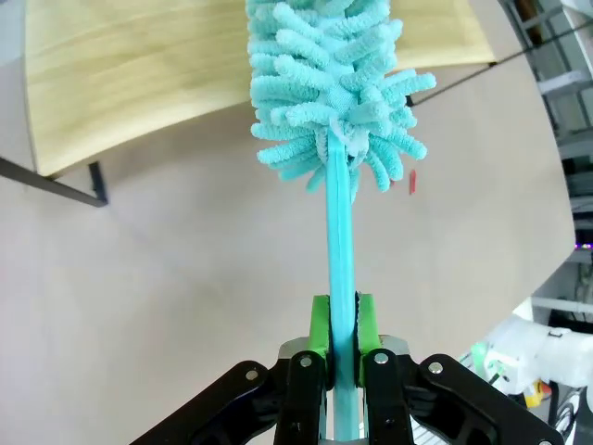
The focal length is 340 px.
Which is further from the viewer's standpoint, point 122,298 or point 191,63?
point 122,298

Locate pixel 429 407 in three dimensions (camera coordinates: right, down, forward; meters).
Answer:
(0.041, 0.056, 0.089)

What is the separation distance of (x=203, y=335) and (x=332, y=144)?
0.286 metres

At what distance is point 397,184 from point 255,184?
0.186m

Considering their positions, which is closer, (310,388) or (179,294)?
(310,388)

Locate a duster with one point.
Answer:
(334, 82)

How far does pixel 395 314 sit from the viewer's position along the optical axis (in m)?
0.417

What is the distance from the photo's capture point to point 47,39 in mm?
155

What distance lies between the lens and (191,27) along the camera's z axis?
18.8cm

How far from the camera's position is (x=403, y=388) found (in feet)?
0.293

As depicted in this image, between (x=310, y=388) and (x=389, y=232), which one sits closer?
(x=310, y=388)

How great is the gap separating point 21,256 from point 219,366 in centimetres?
25.8

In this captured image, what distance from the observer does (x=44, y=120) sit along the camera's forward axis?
0.157m

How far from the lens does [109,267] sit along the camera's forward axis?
0.315 metres

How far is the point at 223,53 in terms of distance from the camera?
196 mm

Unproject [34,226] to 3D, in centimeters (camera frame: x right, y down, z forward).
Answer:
(-28.7, -0.1, 28.7)

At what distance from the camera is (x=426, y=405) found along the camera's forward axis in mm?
89

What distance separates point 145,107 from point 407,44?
0.687ft
